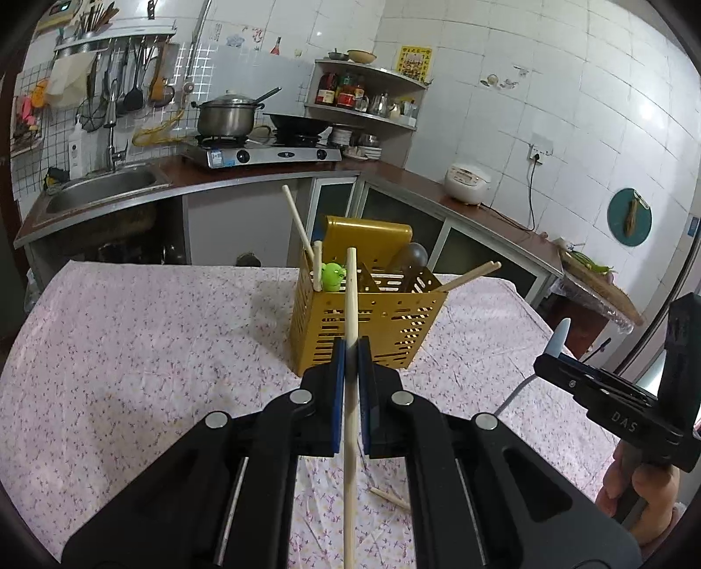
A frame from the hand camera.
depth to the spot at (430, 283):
12 in
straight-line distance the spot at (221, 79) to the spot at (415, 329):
57 in
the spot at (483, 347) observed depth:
16 in
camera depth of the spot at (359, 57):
48 in
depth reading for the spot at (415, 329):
12 in
